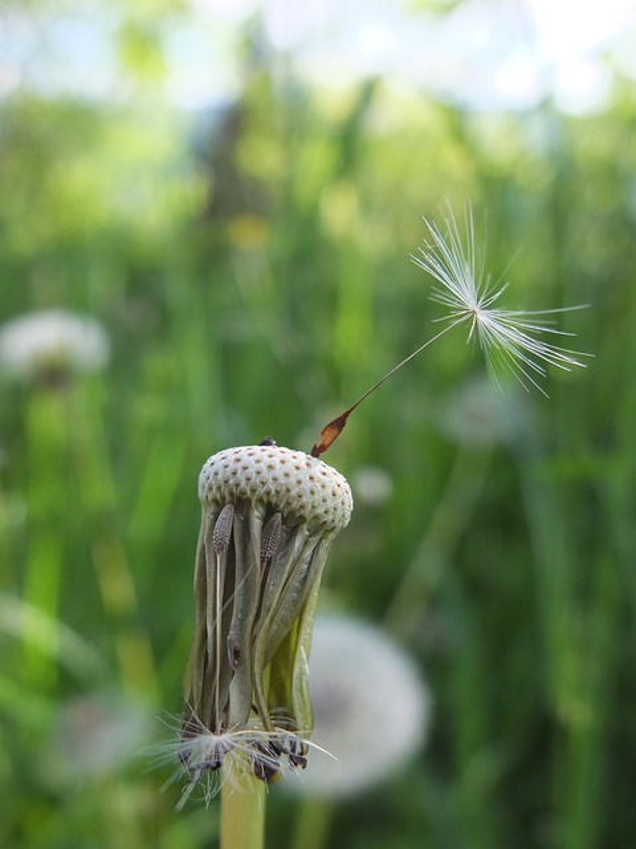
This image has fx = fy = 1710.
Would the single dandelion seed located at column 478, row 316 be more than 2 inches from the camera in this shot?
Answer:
Yes.
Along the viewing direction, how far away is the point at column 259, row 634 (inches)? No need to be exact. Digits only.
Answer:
3
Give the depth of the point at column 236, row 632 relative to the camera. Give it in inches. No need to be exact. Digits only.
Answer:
3
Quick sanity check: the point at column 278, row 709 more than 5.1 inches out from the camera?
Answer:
No.
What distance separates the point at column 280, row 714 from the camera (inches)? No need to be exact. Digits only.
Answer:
3
